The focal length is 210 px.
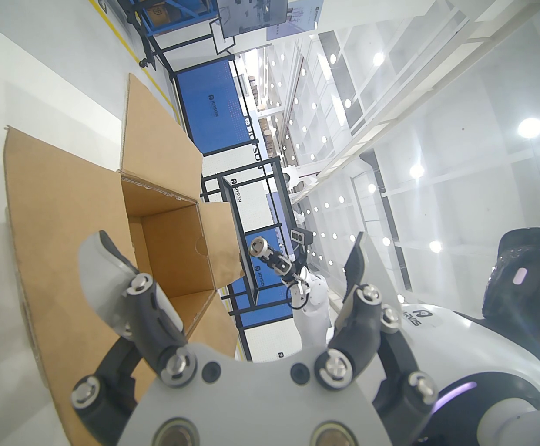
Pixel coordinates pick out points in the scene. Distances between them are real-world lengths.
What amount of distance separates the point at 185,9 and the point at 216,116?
4.529 ft

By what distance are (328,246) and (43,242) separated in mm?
6839

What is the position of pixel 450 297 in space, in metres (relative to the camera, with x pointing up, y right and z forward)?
(-1.499, 3.654, 4.210)

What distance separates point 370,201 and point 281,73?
4.04m

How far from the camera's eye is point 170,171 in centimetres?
33.5

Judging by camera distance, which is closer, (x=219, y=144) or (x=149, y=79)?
(x=149, y=79)

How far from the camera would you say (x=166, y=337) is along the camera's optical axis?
0.224 ft

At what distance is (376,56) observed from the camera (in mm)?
4051

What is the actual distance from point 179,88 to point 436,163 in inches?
193.32

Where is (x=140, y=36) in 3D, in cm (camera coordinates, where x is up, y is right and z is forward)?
(234.0, -161.1, 236.1)

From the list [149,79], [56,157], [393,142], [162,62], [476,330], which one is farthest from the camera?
[393,142]

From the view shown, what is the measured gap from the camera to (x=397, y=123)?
4.39 m

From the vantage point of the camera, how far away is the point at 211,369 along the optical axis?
6.0 cm

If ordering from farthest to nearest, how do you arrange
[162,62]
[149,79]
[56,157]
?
[162,62] > [149,79] > [56,157]

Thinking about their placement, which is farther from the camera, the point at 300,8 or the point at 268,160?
the point at 300,8

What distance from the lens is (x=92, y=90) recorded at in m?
1.32

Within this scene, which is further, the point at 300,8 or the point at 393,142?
the point at 393,142

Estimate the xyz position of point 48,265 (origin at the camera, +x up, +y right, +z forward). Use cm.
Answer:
(-2.7, -14.0, 11.5)

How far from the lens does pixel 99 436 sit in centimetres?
5.5

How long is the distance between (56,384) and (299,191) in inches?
258.42

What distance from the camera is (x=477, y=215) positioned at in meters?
3.66

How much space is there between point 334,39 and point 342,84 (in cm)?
89.3

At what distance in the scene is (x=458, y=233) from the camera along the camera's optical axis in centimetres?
395.2
